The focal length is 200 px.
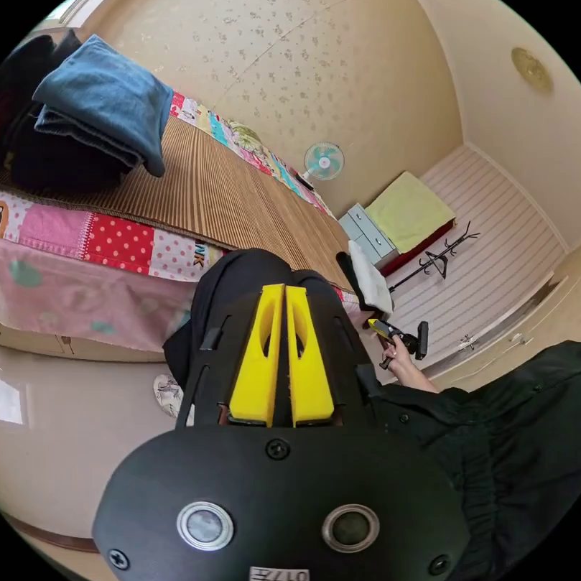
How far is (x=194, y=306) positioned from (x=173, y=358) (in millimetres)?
227

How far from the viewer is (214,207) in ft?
1.81

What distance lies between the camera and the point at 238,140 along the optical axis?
4.585 ft

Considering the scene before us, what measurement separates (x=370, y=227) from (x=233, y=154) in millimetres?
2423

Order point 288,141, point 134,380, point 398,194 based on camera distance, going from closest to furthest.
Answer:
1. point 134,380
2. point 288,141
3. point 398,194

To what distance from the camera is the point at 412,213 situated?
2589mm

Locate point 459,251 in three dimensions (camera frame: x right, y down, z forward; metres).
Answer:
(2.572, -0.602, 2.410)

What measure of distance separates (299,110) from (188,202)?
2.05m

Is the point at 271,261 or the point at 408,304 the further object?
the point at 408,304

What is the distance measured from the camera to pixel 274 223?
834 millimetres

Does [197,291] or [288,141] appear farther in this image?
[288,141]

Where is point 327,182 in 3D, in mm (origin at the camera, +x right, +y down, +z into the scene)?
(521, -1494, 2567)

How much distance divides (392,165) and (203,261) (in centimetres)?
331.8

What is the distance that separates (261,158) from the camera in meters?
1.52

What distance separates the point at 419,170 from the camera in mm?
2698

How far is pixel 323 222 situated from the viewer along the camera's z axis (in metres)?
1.53

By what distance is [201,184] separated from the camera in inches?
22.91

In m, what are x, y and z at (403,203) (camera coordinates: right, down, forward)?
(1.742, -1.331, 2.669)

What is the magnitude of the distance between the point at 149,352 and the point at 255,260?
69.9cm

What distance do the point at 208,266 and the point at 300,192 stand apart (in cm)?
148.2

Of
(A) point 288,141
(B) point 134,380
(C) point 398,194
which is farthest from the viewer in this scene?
(C) point 398,194

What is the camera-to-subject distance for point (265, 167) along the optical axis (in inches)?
54.26

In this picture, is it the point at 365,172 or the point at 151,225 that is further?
the point at 365,172
